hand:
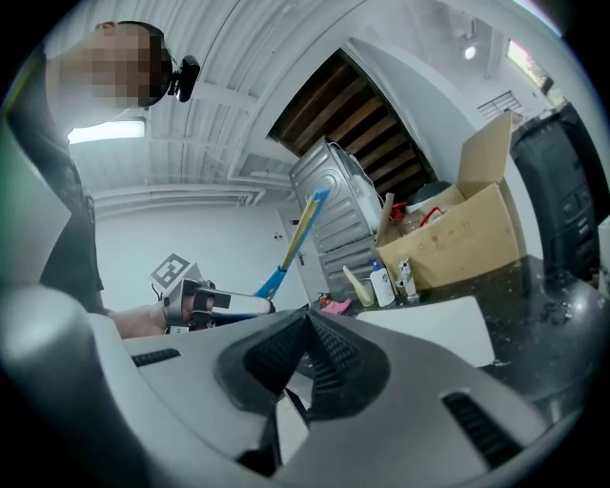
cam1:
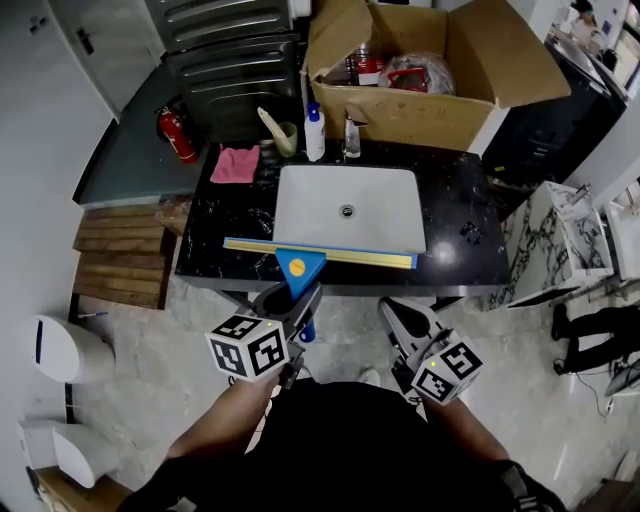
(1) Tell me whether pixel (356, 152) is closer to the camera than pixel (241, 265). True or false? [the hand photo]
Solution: True
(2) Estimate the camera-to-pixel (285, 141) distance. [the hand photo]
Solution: 1.67 m
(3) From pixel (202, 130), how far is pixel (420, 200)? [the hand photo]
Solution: 2.40 m
